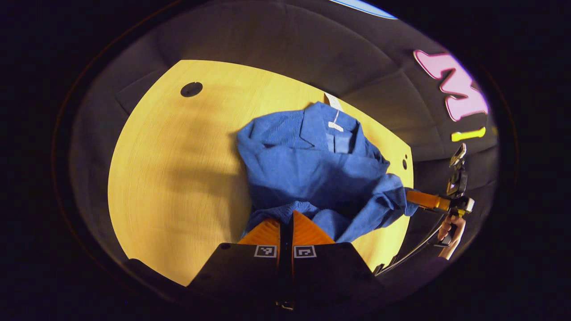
Give me the depth of point [306, 180].
Roughly 28.8 centimetres
So is point [189, 232] further from the camera than 43 centimetres, would you say? Yes or no?
No
What's the straight distance from point [188, 71] over to point [306, 180]?
Roughly 47.9 centimetres
distance point [236, 233] and point [186, 227]
Roughly 10.3 centimetres
For my depth test, please say which of point [318, 165] and point [236, 233] is the farther object.
Point [318, 165]
Using depth, how far is point [189, 232] from point [209, 82]?
Roughly 40.1 centimetres
At what distance from the camera does point [186, 227] appear?
Roughly 19.8 centimetres
